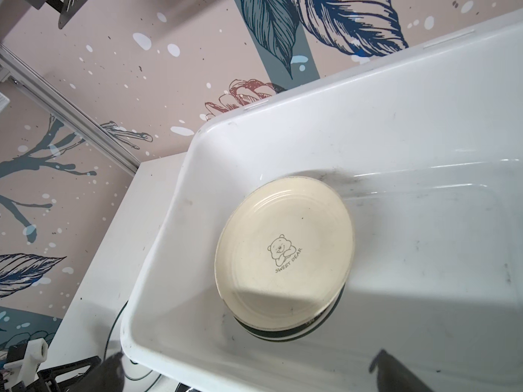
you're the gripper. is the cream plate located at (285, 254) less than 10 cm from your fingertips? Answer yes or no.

No.

